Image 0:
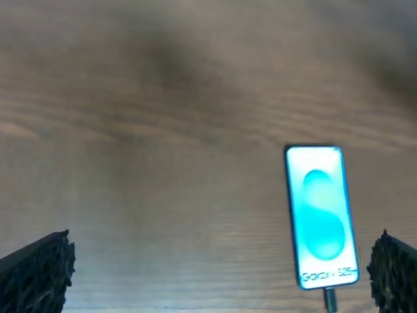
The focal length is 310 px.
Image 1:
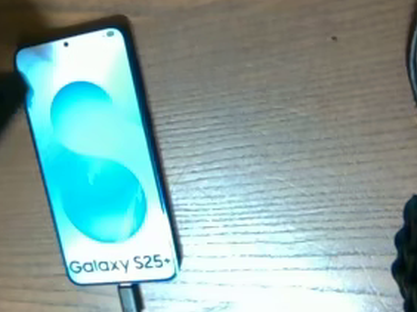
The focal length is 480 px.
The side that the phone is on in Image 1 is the left.
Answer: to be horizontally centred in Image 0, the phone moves left.
